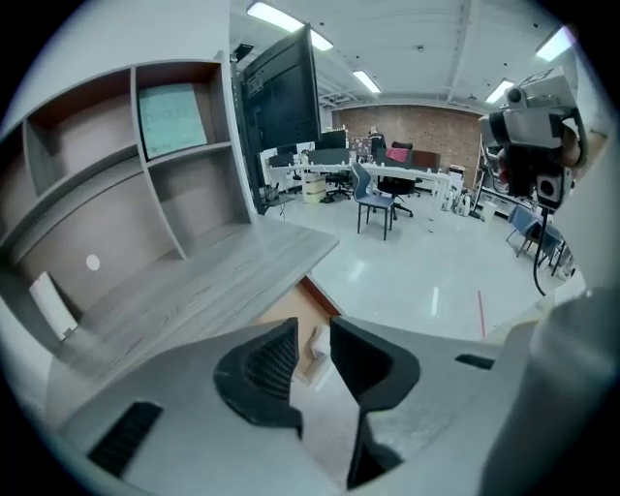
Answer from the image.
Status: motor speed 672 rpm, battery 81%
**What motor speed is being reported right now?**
672 rpm

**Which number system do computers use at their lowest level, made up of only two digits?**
Binary

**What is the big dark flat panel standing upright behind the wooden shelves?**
It looks like a large display screen seen at an angle.

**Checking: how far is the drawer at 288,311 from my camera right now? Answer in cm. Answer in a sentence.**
From where the picture was taken, the drawer at 288,311 is about 37.4cm away.

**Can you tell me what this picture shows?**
It is a fisheye view past a gripper's black fingers, showing a wooden shelf unit on the left and an office-like room with desks, chairs and a brick wall beyond.

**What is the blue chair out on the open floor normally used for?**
Sitting on

